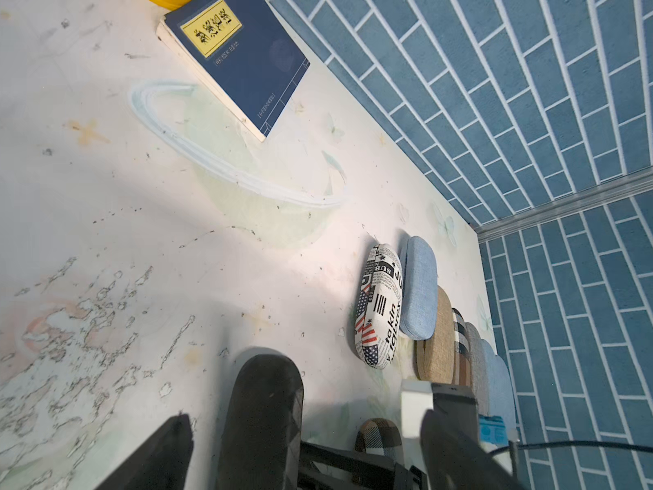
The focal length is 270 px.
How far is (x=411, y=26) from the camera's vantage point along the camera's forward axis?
0.457m

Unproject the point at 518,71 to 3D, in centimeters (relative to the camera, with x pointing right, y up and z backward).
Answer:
(31.8, 26.9, -50.4)

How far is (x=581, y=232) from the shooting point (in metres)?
0.711

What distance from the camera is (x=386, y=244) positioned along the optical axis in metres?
0.386

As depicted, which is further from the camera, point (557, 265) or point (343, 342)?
point (557, 265)

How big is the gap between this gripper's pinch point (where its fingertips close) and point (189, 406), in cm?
14.2

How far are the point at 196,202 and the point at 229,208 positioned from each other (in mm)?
31

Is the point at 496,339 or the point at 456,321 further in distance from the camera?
the point at 496,339

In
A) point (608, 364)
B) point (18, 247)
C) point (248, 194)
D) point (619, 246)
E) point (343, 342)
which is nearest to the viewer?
point (18, 247)

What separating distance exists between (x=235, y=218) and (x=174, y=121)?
9.6cm

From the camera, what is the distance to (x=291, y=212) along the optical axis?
0.316 meters

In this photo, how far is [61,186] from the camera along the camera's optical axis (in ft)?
0.558

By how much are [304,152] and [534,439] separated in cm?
75.4

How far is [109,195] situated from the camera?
189mm

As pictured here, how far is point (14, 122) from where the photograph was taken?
163 mm

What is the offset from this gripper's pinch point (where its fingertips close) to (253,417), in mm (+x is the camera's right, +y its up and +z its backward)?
(-39, -47, -74)

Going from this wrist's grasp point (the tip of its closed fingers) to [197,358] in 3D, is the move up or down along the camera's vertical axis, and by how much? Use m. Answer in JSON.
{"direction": "down", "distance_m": 0.025}

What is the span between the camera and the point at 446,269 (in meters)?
0.601

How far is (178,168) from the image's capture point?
0.232 meters

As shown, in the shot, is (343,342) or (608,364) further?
(608,364)

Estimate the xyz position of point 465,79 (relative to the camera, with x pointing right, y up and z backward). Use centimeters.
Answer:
(23.9, 26.8, -51.8)

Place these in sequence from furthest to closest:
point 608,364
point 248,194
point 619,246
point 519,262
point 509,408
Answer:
1. point 519,262
2. point 619,246
3. point 608,364
4. point 509,408
5. point 248,194

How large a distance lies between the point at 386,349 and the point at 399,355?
0.092 meters

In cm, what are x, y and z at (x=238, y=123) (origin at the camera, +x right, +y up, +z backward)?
(-9.6, 12.1, -29.7)

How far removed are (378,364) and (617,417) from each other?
587 mm

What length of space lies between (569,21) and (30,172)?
65.8 cm

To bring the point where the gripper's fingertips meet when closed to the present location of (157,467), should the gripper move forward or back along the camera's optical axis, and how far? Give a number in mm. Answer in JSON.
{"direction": "back", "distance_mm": 30}
